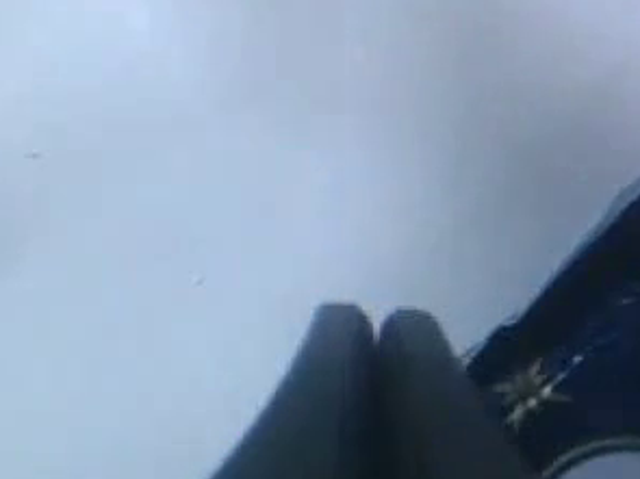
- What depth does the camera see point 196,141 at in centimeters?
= 24.6
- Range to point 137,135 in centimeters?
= 25.1
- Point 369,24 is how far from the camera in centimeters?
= 23.4
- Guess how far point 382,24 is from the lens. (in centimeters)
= 23.3
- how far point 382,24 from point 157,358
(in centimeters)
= 9.0
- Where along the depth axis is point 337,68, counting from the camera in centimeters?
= 23.6
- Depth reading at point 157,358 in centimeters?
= 24.6
